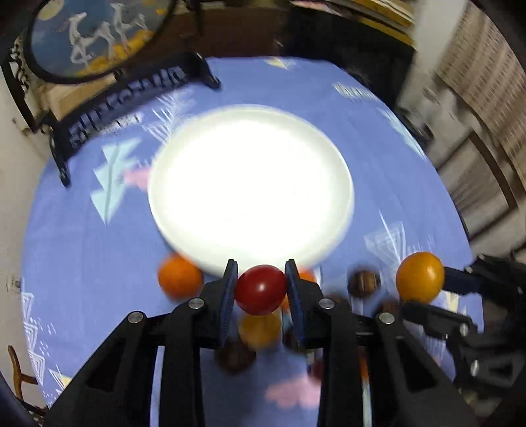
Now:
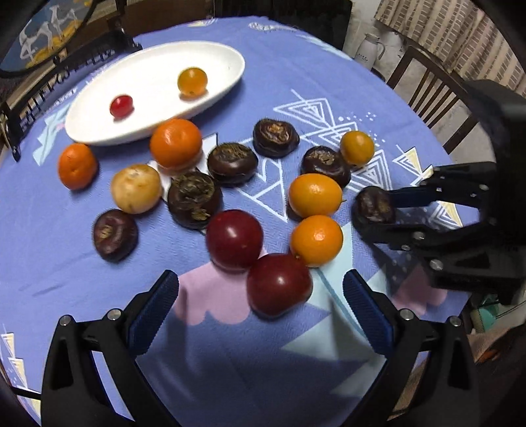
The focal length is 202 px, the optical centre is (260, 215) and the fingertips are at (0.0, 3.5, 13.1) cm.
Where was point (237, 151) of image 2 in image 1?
[340, 300]
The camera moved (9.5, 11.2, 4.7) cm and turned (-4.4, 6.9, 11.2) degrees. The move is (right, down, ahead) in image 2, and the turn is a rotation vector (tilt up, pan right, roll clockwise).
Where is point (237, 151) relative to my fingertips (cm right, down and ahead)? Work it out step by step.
Match in image 1: (340, 300)
Lens distortion: too large to triangulate
Depth ≈ 15.2 cm
Right of the camera ≈ -1.8 cm
Down from the camera ≈ -5.1 cm
Offset = (right, down, depth) − fingertips = (-1.8, -5.1, 15.2) − (0.0, 3.5, 13.1) = (-1.8, -8.6, 2.1) cm
Between the fingers? no
